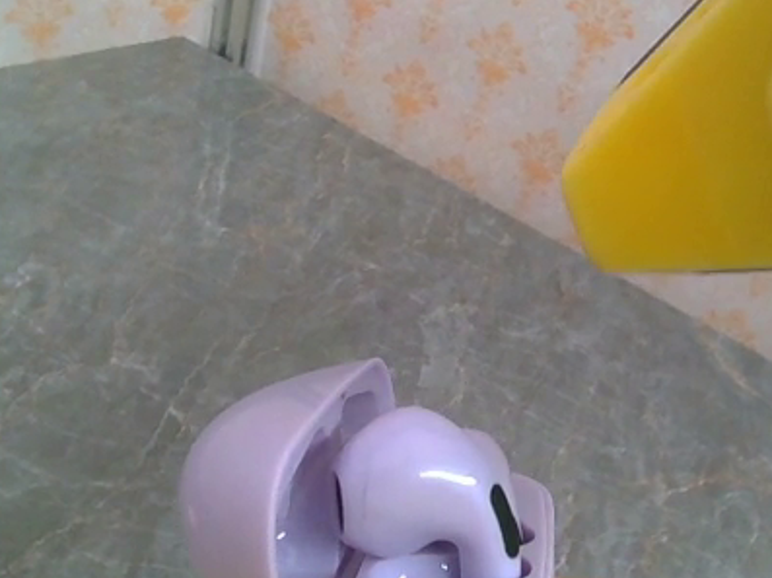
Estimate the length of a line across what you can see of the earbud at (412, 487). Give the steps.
True size ≈ 2.1 cm
Edge pixels: (346, 446), (518, 553)
Size in pixels = √((518 − 346)² + (553 − 446)²) = 203 px
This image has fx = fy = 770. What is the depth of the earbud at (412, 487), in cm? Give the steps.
Distance = focal length × true size ÷ size in pixels = 770 × 2.1 ÷ 203 = 8.0 cm
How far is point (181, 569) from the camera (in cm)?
31.5
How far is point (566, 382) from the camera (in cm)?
49.1
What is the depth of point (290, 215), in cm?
54.6
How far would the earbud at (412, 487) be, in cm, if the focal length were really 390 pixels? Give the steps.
Distance = focal length × true size ÷ size in pixels = 390 × 2.1 ÷ 203 = 4.0 cm
